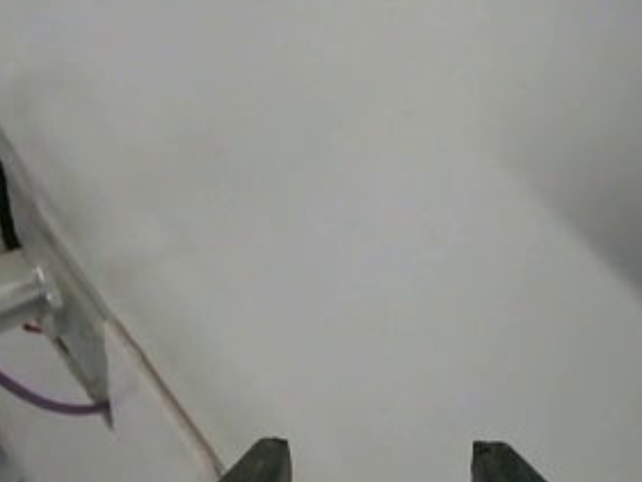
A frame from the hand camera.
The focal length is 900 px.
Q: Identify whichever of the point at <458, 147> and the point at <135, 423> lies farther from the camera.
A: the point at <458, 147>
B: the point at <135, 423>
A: B: the point at <135, 423>
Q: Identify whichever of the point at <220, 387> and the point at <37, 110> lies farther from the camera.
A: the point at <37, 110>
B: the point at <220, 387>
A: A: the point at <37, 110>
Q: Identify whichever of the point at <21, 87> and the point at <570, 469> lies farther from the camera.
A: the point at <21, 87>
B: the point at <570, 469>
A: A: the point at <21, 87>
